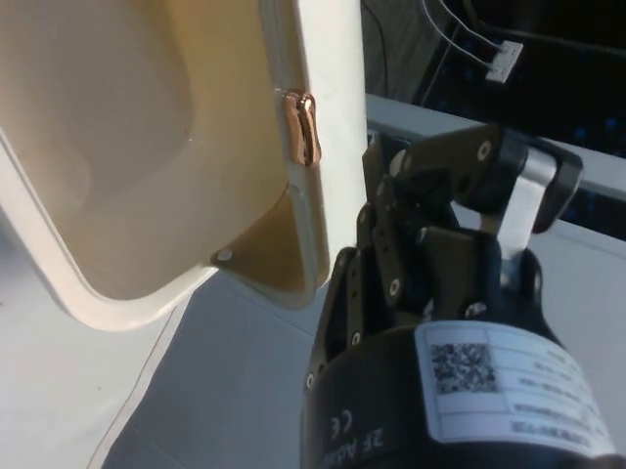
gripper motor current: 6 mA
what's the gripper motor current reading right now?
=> the gripper motor current is 6 mA.
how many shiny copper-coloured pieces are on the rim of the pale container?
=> there's just one.
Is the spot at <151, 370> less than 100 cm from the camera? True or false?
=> True
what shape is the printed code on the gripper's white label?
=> roughly square
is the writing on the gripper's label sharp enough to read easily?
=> no, the small print on it is too blurry to read.
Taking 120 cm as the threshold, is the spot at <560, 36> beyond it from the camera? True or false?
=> True
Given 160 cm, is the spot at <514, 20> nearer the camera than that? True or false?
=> False
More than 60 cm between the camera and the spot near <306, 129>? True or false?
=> False
